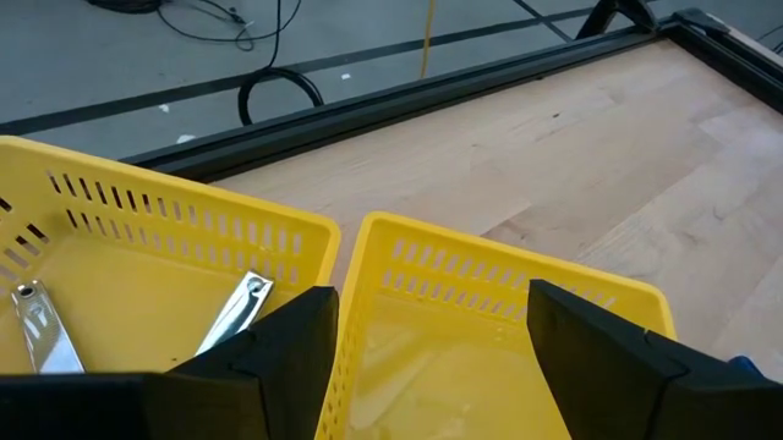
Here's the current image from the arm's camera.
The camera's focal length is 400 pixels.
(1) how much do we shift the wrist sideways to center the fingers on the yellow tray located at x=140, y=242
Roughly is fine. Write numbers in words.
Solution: Left by one hundred thirty-nine millimetres.
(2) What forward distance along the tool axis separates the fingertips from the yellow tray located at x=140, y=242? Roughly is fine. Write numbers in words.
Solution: Eighty-six millimetres.
